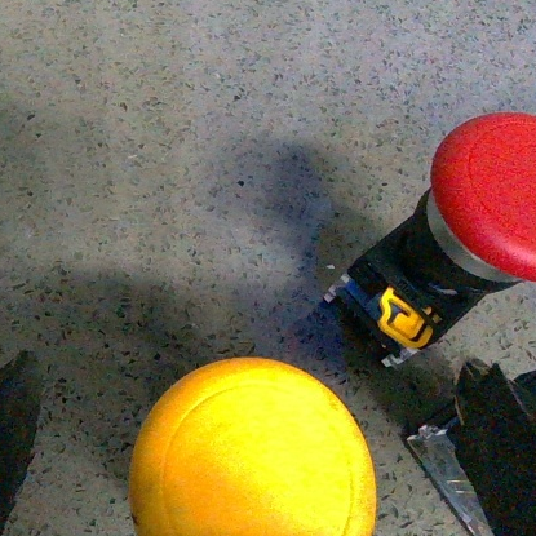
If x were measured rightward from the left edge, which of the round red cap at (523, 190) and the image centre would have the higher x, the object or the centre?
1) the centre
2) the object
2) the object
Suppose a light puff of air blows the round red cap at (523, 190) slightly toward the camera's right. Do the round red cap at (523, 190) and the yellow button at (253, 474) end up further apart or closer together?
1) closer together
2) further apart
2) further apart
